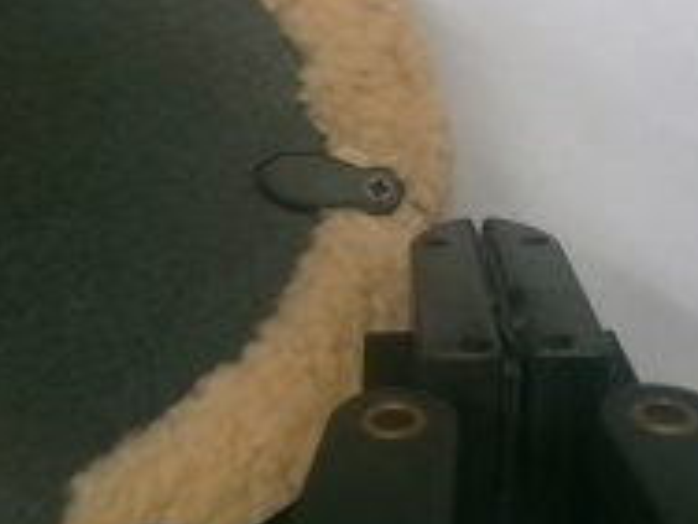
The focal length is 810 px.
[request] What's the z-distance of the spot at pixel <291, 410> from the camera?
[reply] 0.108m.
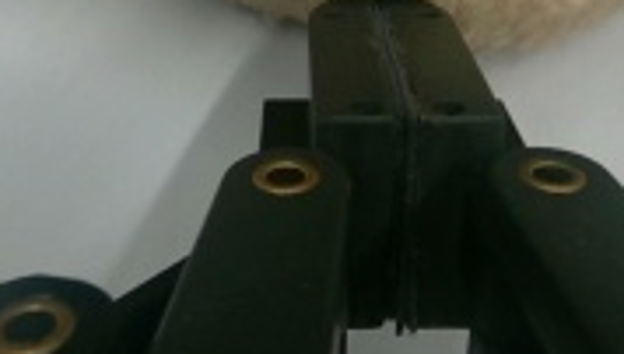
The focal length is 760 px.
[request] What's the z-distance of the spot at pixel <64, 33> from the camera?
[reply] 0.117m.
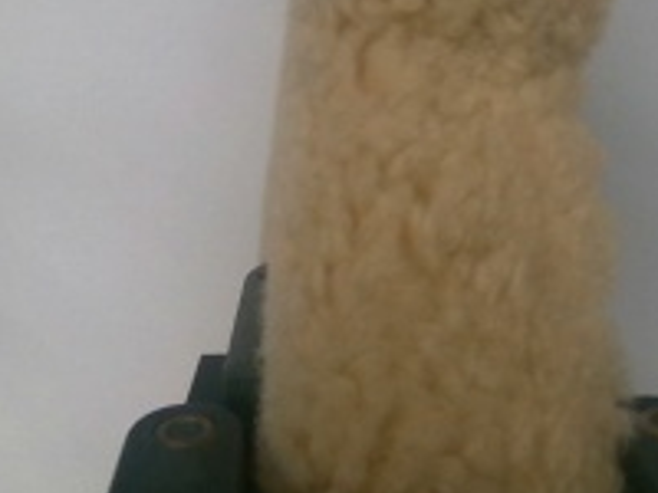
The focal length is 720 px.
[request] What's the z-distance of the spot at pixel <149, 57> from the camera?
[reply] 0.210m.
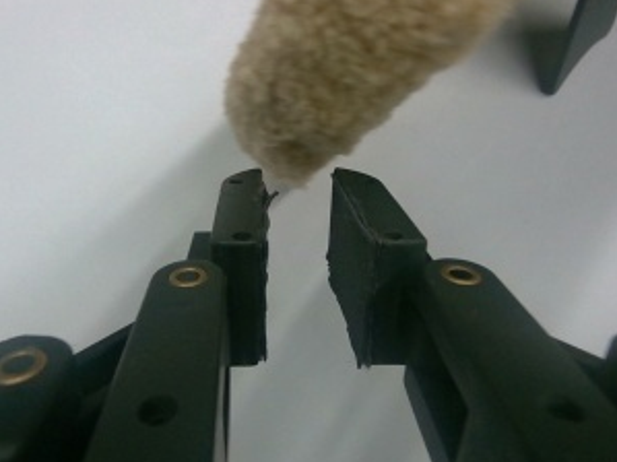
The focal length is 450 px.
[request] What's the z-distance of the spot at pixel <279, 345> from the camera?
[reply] 0.142m.
